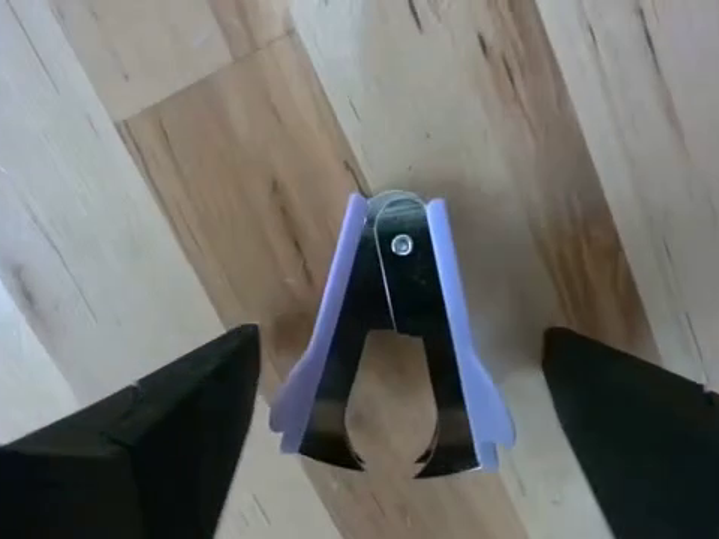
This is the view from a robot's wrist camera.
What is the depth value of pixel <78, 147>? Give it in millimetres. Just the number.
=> 104
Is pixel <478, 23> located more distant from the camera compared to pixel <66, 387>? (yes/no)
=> No.
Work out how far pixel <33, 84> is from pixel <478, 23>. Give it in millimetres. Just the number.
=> 92
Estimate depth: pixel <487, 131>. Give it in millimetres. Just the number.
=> 97
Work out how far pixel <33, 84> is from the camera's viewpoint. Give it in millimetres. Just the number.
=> 102
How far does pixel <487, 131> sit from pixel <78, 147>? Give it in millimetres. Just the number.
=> 86
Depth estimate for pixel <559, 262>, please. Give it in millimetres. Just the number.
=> 102
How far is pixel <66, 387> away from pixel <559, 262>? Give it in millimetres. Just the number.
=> 120
